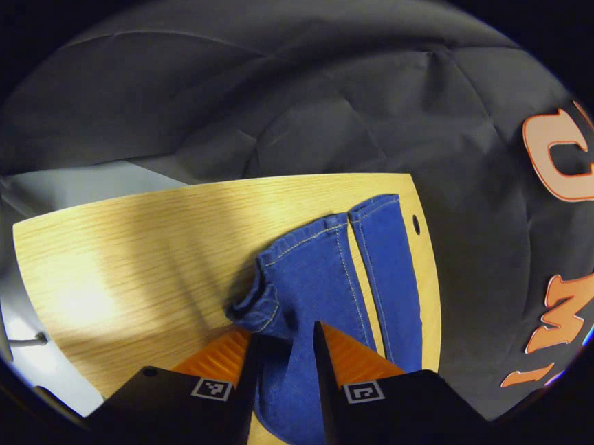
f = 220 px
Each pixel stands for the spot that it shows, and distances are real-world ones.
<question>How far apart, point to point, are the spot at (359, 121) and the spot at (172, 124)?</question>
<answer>about 53.3 centimetres</answer>
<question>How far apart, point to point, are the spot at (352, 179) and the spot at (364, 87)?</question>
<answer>about 39.7 centimetres</answer>
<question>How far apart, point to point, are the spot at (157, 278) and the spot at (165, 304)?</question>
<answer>about 1.9 centimetres</answer>
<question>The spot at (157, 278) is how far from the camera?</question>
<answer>about 10.7 centimetres</answer>
